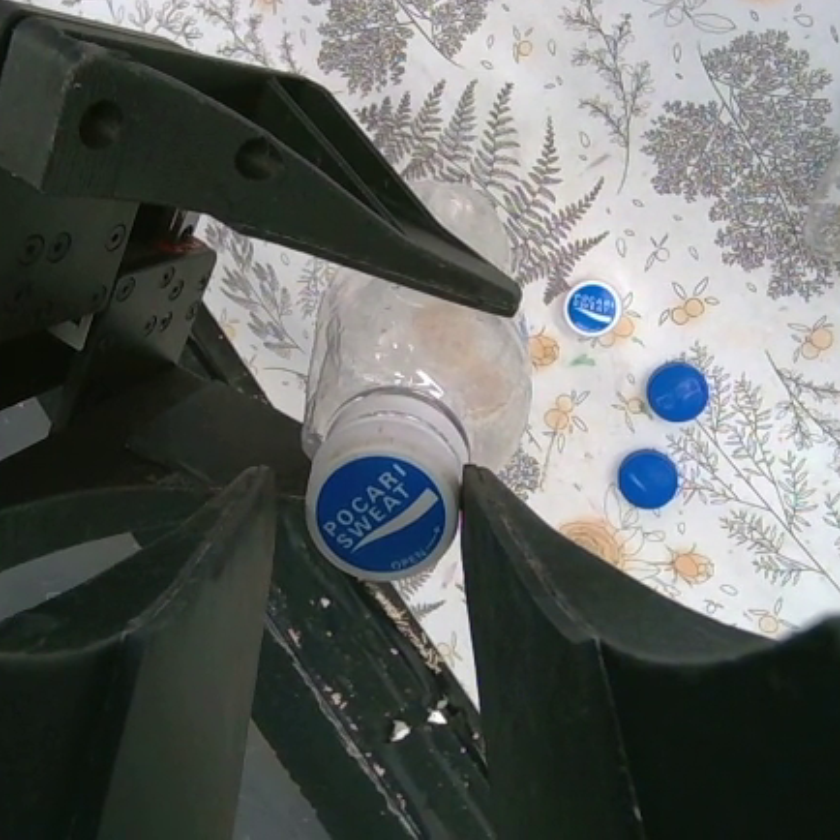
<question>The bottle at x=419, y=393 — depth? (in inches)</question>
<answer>6.3 in</answer>
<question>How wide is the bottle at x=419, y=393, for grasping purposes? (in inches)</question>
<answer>1.9 in</answer>
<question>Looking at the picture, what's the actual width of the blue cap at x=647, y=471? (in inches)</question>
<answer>1.2 in</answer>
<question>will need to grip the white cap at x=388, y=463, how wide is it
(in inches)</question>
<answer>1.1 in</answer>
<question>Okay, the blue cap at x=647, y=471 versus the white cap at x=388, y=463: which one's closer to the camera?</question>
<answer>the white cap</answer>
